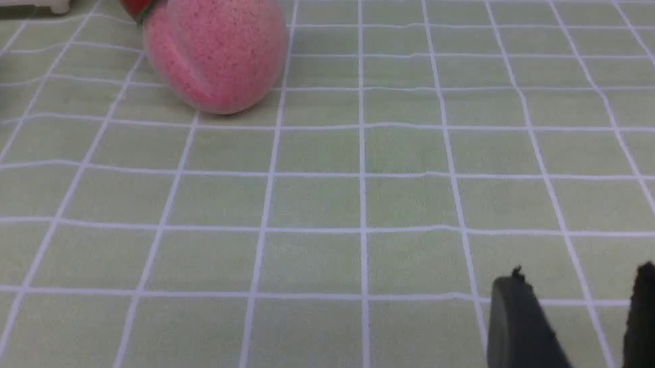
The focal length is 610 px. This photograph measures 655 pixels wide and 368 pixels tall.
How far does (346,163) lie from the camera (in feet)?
1.021

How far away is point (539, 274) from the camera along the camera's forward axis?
257 mm

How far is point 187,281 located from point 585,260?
0.170 metres

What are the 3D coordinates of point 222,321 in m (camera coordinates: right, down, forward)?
(-0.042, 0.055, 0.245)

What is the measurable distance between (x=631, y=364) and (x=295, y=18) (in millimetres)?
358

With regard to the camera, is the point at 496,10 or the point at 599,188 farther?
the point at 496,10

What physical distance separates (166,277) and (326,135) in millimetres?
116

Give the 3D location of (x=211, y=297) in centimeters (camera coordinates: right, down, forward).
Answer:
(-4.8, 4.7, 25.3)

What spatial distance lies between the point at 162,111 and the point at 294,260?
5.34 inches

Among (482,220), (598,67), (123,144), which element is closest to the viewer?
(482,220)

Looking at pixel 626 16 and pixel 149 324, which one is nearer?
pixel 149 324

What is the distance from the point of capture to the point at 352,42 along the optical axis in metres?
0.402

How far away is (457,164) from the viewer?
309mm

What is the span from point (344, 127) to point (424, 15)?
0.140 m

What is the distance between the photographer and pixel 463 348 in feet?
0.762

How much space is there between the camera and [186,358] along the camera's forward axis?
0.233 metres

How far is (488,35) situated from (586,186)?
149mm

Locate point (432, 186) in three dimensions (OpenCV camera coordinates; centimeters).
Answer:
(5.2, 0.1, 29.7)

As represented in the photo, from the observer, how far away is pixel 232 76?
31.2cm

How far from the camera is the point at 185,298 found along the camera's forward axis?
25.3 centimetres

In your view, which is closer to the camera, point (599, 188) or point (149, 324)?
point (149, 324)

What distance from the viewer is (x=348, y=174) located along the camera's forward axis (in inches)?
12.01

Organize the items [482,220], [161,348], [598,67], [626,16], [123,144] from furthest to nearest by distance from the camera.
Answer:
[626,16] > [598,67] > [123,144] > [482,220] > [161,348]
